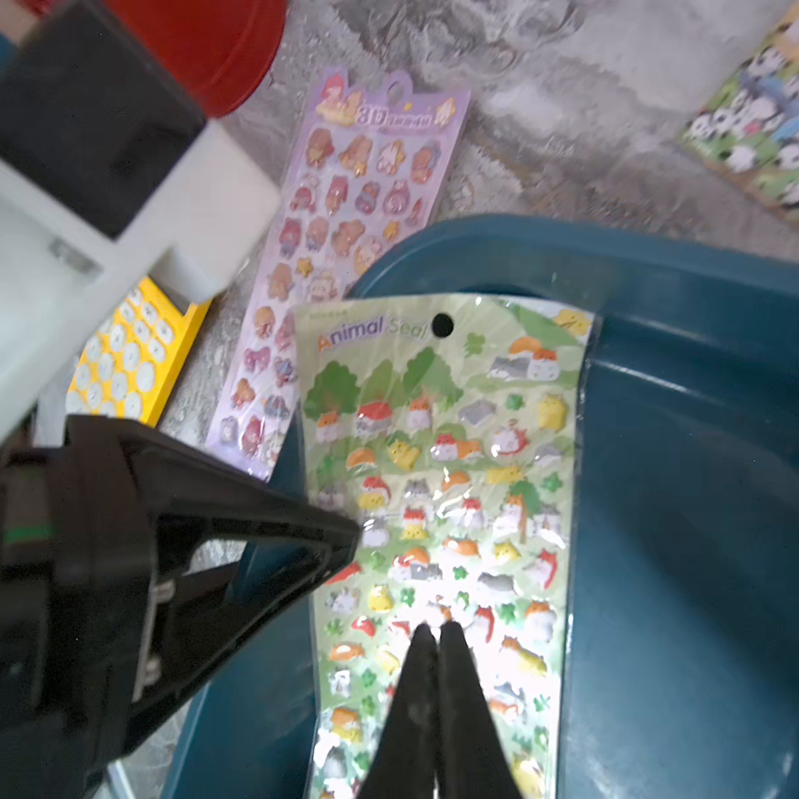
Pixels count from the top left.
1. What's the range from the camera to the green cartoon-printed sticker sheet located at (451,451)?
Options: 28.9 centimeters | 15.4 centimeters | 101.7 centimeters | 54.2 centimeters
15.4 centimeters
2. Is the shallow teal plastic storage box located at (728,484) on the left or right of the gripper as seen in the photo?
Options: right | left
right
3. please estimate depth for the shallow teal plastic storage box located at (728,484)
Options: 30.3 centimeters | 2.9 centimeters | 6.3 centimeters | 13.8 centimeters
13.8 centimeters
